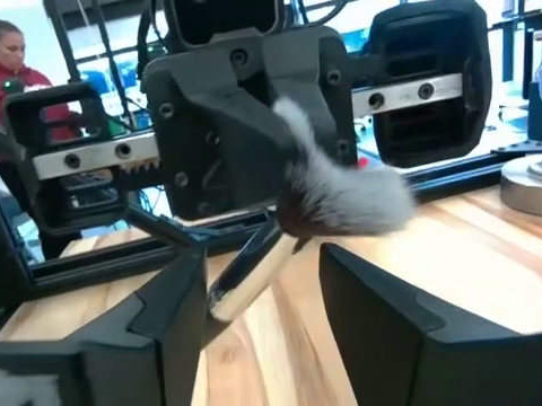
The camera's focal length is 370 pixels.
From the look of it, the spot at (209,354) is 297 mm from the camera.
In this photo, of the spot at (172,345) and the spot at (79,317), the one closer to the camera is the spot at (172,345).
The camera depth at the spot at (8,325) is 386 mm.
The spot at (237,161) lies at roughly 96 mm from the camera.
Measured from the camera, the farther of the spot at (12,332) and the spot at (88,329) is the spot at (12,332).
